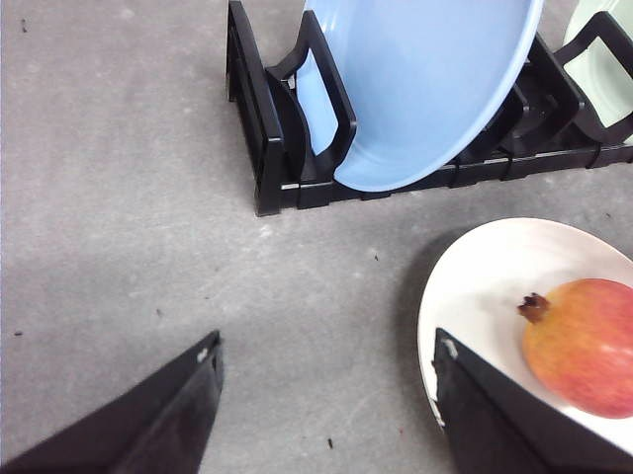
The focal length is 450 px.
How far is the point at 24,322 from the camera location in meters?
0.254

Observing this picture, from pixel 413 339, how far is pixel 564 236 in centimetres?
14.4

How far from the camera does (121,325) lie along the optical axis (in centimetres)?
26.4

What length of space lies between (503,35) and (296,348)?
20.7cm

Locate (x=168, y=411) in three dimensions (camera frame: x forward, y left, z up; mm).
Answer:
(87, 31, -34)

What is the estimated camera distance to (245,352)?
27.2 centimetres

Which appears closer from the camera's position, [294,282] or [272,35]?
[294,282]

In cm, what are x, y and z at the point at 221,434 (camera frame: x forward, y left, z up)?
(24.8, 5.9, -10.9)

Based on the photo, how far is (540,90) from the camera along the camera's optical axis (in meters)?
0.359

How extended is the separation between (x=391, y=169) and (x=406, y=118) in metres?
0.037

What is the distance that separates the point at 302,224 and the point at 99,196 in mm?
136

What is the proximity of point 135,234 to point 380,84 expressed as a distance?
0.197m

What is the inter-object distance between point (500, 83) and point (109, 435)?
21.6 cm

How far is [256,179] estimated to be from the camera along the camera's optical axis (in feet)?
1.080

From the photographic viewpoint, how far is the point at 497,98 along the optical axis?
222mm

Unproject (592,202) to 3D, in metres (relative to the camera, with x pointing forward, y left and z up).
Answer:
(0.393, -0.229, 0.029)

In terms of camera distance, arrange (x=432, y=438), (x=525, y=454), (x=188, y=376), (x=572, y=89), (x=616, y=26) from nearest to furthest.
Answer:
(x=525, y=454) < (x=188, y=376) < (x=432, y=438) < (x=572, y=89) < (x=616, y=26)

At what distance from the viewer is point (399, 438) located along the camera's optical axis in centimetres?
26.6

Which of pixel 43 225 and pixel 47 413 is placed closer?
pixel 47 413

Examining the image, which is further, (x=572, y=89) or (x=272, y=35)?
(x=272, y=35)

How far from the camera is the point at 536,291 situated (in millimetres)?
331

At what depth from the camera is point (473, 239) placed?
32.0 cm

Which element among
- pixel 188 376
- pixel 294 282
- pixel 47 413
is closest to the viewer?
pixel 188 376
